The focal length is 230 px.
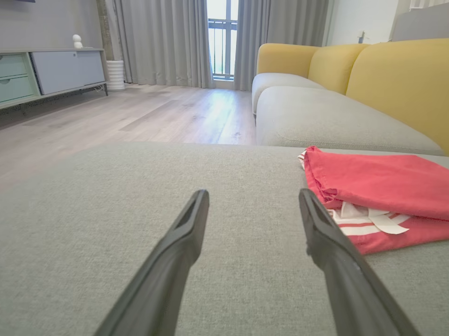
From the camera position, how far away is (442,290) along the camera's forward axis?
16.8 cm

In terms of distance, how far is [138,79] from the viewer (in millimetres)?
3802

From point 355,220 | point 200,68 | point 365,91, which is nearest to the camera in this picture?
point 355,220

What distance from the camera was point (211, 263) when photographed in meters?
0.206

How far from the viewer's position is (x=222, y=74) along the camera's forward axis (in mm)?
3759

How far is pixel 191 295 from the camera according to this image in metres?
0.182

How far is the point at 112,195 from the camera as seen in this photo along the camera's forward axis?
12.01 inches

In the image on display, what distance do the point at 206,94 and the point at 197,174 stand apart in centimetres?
303.2

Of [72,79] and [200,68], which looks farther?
[200,68]

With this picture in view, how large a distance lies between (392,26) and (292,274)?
2.054 metres

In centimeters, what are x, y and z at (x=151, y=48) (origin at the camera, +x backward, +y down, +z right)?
(-359.2, -178.3, -108.1)

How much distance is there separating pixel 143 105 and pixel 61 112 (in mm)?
682

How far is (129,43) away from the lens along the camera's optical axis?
11.738ft

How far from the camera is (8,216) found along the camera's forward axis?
27.8 centimetres

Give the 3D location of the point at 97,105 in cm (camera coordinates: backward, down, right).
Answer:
(-236.5, -59.8, -121.9)

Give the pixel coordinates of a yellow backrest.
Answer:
[444, 88]

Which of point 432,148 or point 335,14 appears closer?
point 432,148

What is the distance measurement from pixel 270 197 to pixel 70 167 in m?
0.324
